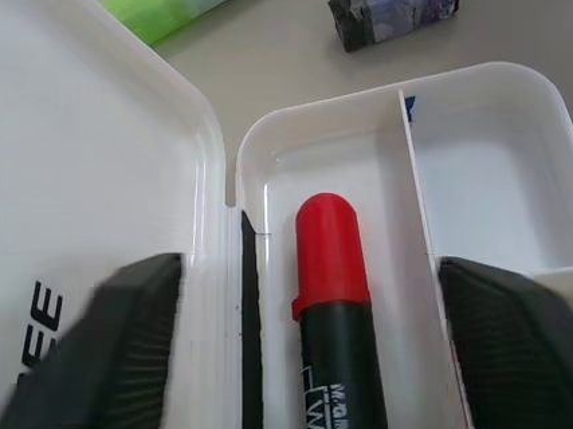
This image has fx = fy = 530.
Point (293, 133) farther than point (212, 243) by? (in m) Digits only.
Answer:
0.037
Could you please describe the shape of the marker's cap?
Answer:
It is a cylinder with a rounded end.
Quick check: how far is the red marker seen at (330, 300) from point (212, 243)? (in m) Digits only.
Answer:
0.035
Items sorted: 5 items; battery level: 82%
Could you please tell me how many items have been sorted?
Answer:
5 items have been sorted.
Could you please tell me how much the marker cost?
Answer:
Sorry, I can't tell from the photo.
Checking: how far is point (338, 272) from my camera right now? (in m) Digits only.
Answer:
0.134
Please report the distance between the lens and the red marker seen at (330, 300). (in m) Digits only.
Answer:
0.130
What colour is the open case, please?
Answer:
It is white.
